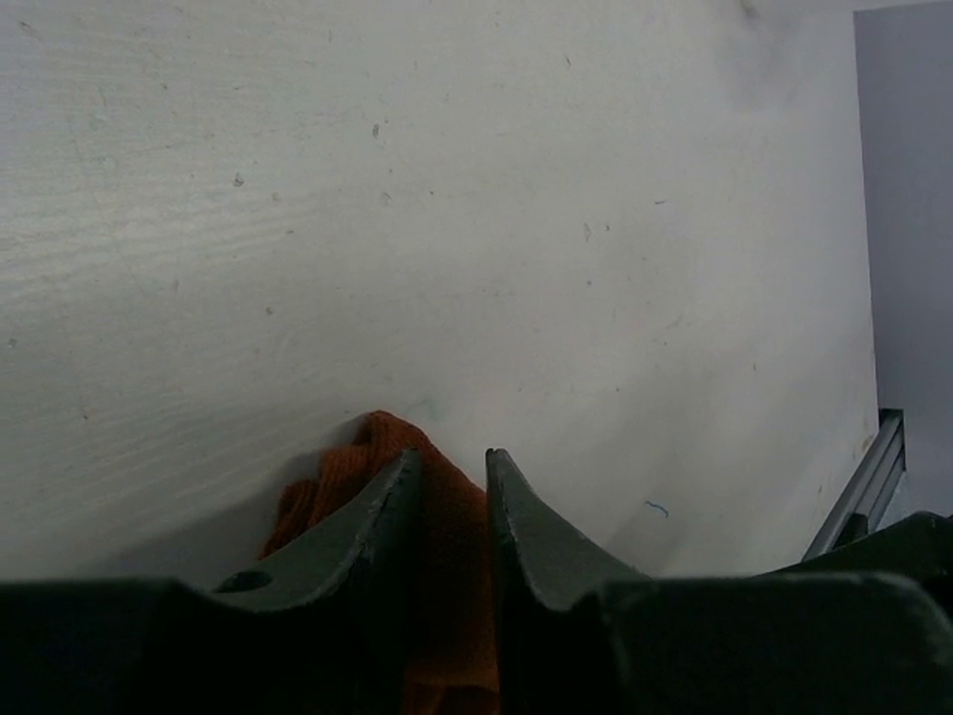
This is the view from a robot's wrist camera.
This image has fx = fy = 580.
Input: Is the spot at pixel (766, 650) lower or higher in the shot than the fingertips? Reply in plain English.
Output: The spot at pixel (766, 650) is lower in the shot.
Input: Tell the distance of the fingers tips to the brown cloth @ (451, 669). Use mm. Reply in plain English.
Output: The separation between the fingertips and the brown cloth @ (451, 669) measures 52 millimetres.
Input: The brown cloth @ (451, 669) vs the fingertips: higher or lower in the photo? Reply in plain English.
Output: The brown cloth @ (451, 669) is lower in the photo.
